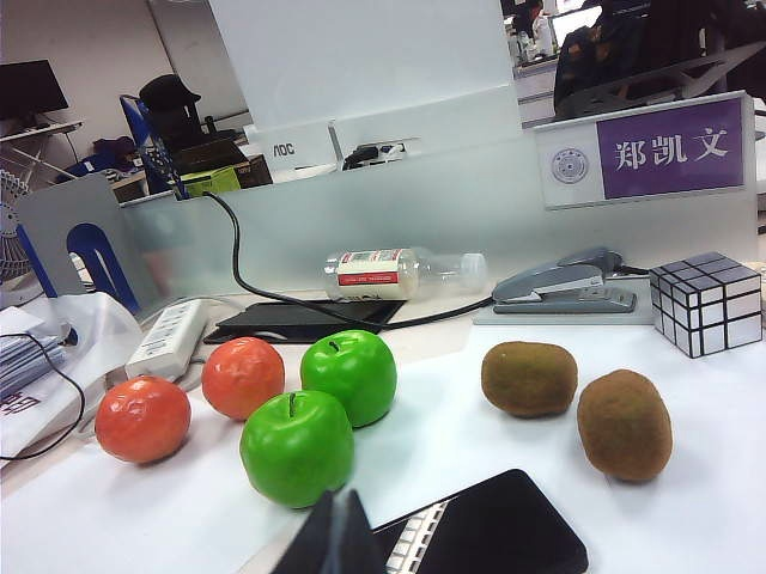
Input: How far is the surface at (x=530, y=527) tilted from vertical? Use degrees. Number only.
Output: 89
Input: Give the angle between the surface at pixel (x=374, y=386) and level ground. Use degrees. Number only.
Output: 90
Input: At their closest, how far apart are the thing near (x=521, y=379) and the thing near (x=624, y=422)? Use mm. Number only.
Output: 42
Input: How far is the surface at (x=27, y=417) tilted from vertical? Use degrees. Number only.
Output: 86
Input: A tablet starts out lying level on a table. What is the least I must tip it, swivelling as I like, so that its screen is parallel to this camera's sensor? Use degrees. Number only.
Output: 68
